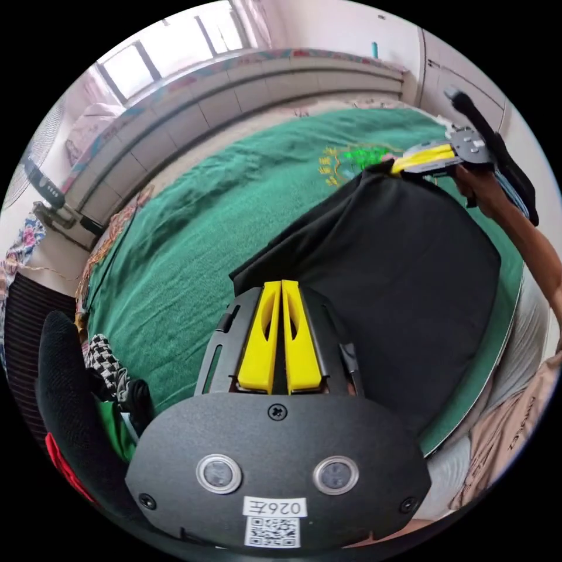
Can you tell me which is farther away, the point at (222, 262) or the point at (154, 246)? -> The farther one is the point at (154, 246).
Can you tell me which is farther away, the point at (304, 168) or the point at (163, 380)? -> The farther one is the point at (304, 168).
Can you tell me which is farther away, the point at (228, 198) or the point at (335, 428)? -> The farther one is the point at (228, 198).
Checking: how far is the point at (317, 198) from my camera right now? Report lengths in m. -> 0.312 metres from the camera.
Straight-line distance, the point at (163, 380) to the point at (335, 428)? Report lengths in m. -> It comes to 0.363 metres.
